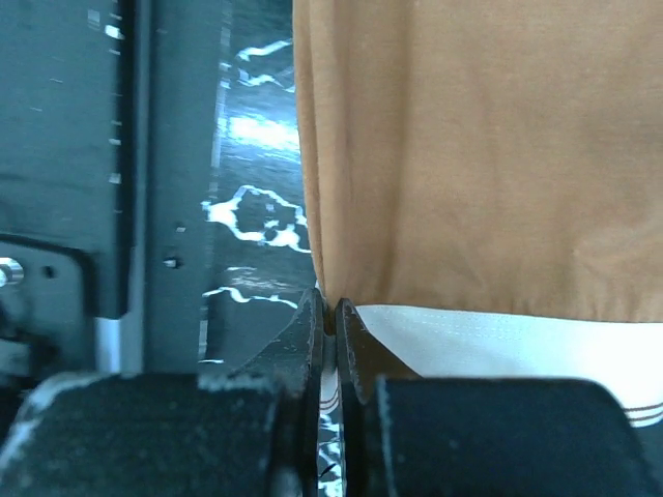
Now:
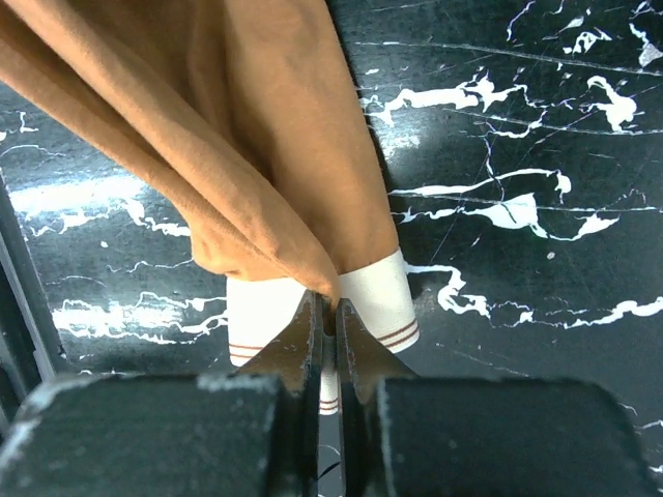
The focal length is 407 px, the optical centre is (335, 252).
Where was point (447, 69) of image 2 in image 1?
out of view
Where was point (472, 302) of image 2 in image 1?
out of view
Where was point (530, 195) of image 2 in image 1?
out of view
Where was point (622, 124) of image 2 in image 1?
out of view
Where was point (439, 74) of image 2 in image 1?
out of view
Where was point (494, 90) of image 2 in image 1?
out of view
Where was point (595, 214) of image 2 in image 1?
out of view
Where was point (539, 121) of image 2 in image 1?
out of view
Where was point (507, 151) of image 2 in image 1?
out of view
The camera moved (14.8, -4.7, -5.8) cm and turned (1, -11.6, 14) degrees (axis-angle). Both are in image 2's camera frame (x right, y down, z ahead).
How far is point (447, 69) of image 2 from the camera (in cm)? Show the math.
In image 1: out of view, so can't triangulate
Depth by eye ≈ 14.9 cm
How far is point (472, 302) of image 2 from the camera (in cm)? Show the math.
In image 1: out of view, so can't triangulate
Depth by eye ≈ 17.4 cm
